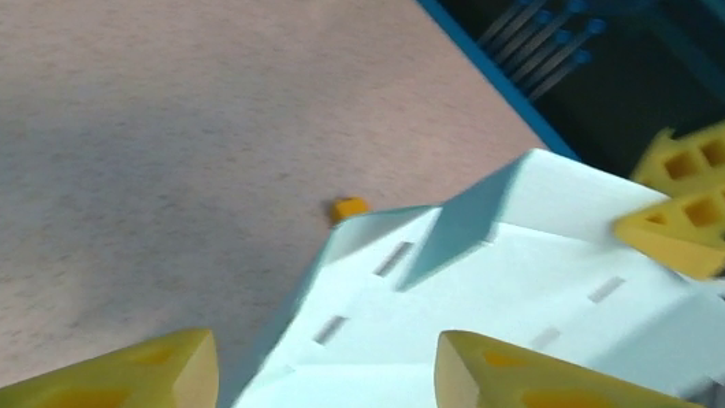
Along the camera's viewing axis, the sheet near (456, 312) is 0.226 m out.
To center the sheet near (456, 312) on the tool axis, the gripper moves 0.055 m to the right and 0.088 m down.
